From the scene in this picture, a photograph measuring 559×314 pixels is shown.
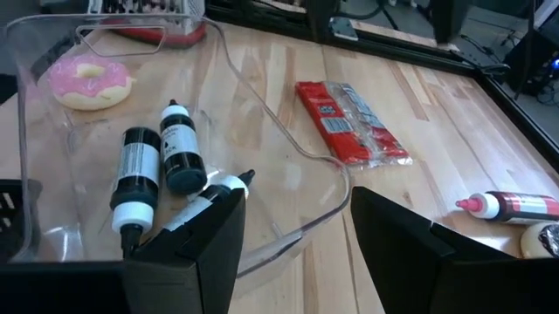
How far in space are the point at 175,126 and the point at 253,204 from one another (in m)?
0.107

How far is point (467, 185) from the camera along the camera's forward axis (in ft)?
1.186

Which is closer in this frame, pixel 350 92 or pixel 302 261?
pixel 302 261

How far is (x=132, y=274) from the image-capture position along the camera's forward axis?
0.038m

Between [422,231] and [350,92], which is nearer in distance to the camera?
[422,231]

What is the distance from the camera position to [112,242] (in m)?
0.225

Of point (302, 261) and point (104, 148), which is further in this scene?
point (104, 148)

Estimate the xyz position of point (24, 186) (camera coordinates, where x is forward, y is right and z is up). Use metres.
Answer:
(0.180, -0.163, -0.020)

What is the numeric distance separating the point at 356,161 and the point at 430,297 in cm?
28.1

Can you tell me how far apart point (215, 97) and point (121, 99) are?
111mm

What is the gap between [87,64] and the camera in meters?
0.325

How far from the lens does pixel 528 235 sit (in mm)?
293

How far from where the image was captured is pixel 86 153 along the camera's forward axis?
10.85 inches

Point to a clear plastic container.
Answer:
(288,157)

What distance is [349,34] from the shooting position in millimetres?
573

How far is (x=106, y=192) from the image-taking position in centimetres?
25.2

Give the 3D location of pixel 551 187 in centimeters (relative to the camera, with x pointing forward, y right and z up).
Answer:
(39.4, 38.3, -4.6)

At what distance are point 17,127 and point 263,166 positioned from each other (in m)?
0.248
